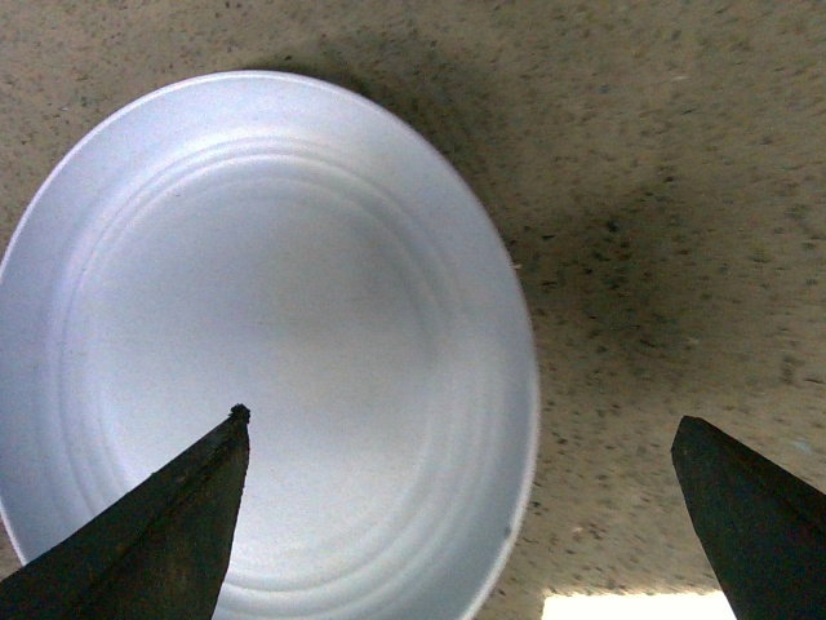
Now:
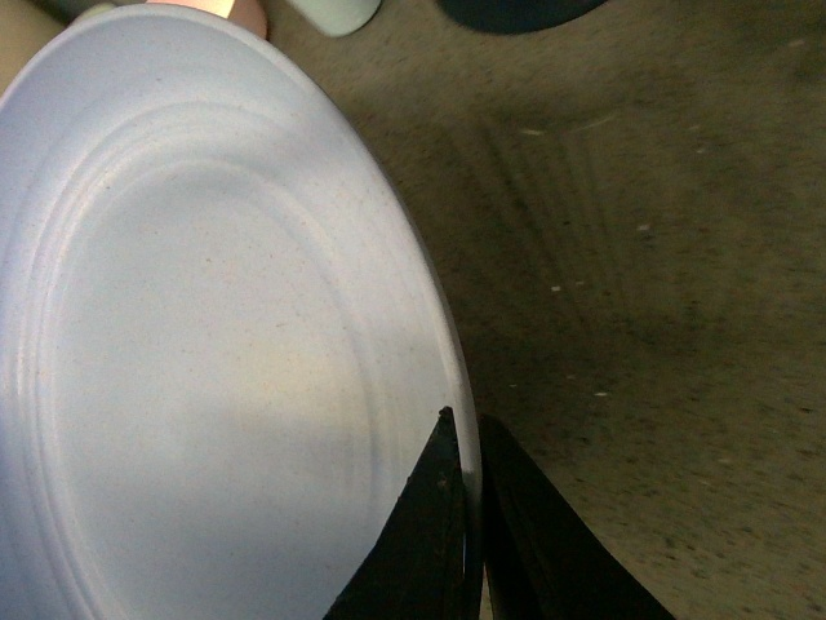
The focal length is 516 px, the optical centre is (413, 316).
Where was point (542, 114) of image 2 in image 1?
out of view
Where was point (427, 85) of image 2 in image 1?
out of view
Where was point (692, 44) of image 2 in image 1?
out of view
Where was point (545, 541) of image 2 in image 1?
on the gripper
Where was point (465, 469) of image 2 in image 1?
on the gripper
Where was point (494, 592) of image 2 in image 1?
on the gripper
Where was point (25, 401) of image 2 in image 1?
out of view
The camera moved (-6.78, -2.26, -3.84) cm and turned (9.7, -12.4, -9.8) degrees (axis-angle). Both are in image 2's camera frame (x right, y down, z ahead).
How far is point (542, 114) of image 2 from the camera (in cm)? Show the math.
Match in image 1: out of view, so can't triangulate
Depth by eye: about 28.6 cm
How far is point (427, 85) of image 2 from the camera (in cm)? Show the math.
Match in image 1: out of view, so can't triangulate
Depth by eye: about 33.1 cm
